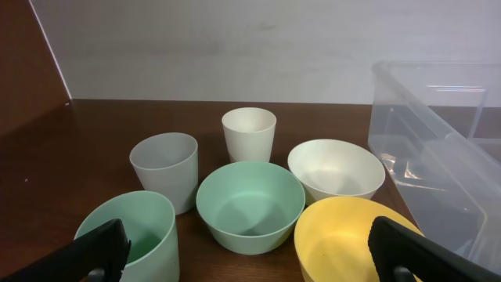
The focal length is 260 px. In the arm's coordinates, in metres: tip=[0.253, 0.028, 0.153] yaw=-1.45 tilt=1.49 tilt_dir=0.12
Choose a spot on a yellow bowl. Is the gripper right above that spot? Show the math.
Yellow bowl: pixel (344, 236)
Where the gripper would land: below the picture
Gap right in the picture ~ 0.102 m
Gap up in the picture ~ 0.123 m
Picture right, in the arm's axes = (cos(yaw), sin(yaw)) = (cos(-1.45), sin(-1.45)) = (0.121, -0.993)
Picture up, in the arm's axes = (-sin(yaw), cos(yaw)) = (0.993, 0.121)
Move = gap right * picture right + gap up * picture up = 0.102 * (0.121, -0.993) + 0.123 * (0.993, 0.121) = (0.134, -0.086) m
New position = tip + move = (0.253, 0.028) + (0.134, -0.086) = (0.387, -0.058) m
Length of the move = sqrt(0.134**2 + (-0.086)**2) = 0.159 m
Lined up (within 0.02 m)? 0.159 >= 0.02, so no
